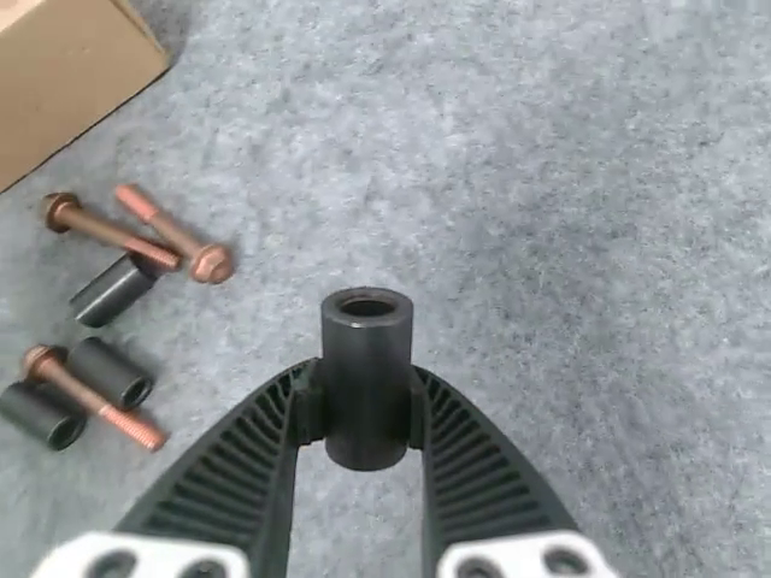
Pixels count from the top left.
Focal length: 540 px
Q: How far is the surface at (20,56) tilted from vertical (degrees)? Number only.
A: 1
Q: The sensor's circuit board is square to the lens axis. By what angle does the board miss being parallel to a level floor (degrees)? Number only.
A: 16
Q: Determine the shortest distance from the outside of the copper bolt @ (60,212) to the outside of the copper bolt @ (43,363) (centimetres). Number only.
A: 5
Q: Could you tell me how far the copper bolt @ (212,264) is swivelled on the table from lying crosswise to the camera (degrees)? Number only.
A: 35
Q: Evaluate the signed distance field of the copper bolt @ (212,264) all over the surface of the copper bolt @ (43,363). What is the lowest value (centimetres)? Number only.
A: 6
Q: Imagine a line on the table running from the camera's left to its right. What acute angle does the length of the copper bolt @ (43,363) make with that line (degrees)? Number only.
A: 28
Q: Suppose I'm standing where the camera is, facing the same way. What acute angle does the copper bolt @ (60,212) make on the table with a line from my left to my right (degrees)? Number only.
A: 19
